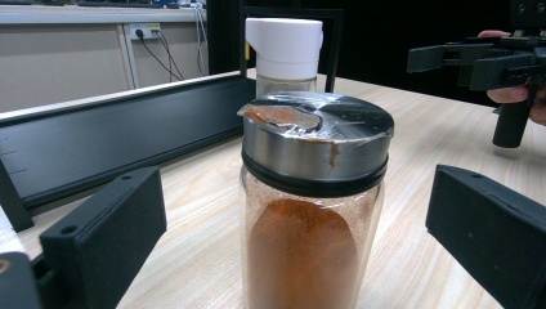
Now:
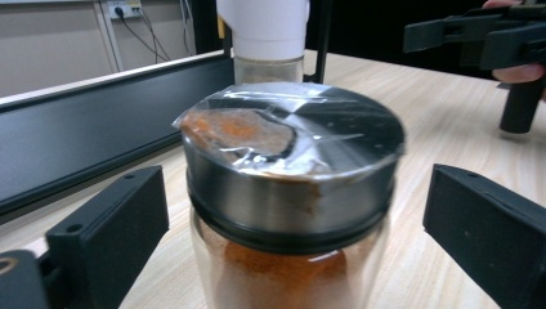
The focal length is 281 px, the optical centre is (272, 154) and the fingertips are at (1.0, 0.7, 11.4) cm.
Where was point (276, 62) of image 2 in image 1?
[292, 81]
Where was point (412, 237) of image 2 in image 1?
[409, 232]
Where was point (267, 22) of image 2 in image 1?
[286, 44]
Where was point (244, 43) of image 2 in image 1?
[266, 64]
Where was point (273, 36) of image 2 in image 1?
[291, 59]
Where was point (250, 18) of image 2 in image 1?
[273, 43]
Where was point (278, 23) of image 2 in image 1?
[296, 46]
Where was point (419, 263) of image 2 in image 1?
[413, 252]
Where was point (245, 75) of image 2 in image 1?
[265, 91]
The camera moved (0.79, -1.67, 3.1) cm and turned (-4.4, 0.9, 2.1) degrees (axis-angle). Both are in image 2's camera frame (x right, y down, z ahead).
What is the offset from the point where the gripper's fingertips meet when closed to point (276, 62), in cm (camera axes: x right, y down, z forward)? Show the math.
Same point in image 1: (292, 81)
Lens distortion: small
Without the rotation = (292, 81) rotated by (4.4, -0.9, -2.1) degrees = (285, 57)
Parallax in x = 285 - 276 = 9 px, too small to triangulate
Depth by eye: about 21.1 cm
Right of the camera = (x - centre x) * depth / focal length = (276 - 272) * 21.1 / 281 = 0.3 cm
Down from the camera = (y - centre y) * depth / focal length = (62 - 154) * 21.1 / 281 = -6.9 cm
Offset = (right, down, depth) - fingertips = (0.3, -6.9, 21.1) - (1.0, 0.7, 11.4) = (-0.7, -7.6, 9.7) cm
Between the fingers? no
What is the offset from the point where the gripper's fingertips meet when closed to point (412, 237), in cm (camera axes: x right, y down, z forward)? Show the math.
Same point in image 1: (409, 232)
Lens distortion: small
Without the rotation = (409, 232) rotated by (4.4, -0.9, -2.1) degrees = (404, 204)
Parallax in y = 204 - 237 = -33 px
Pixels from centre = 204 - 154 = 50 px
Depth = (focal length * move down - pixels from centre * move ahead) / parallax = (281 * (-1.67) - 50 * 3.1) / (-33) = (-469.27 - 155) / (-33) = -624.27 / (-33) = 18.9 cm
Right of the camera = (x - centre x) * depth / focal length = (412 - 272) * 18.9 / 281 = 9.4 cm
Down from the camera = (y - centre y) * depth / focal length = (237 - 154) * 18.9 / 281 = 5.6 cm
Offset = (right, down, depth) - fingertips = (9.4, 5.6, 18.9) - (1.0, 0.7, 11.4) = (8.4, 4.9, 7.5) cm
Between the fingers? no
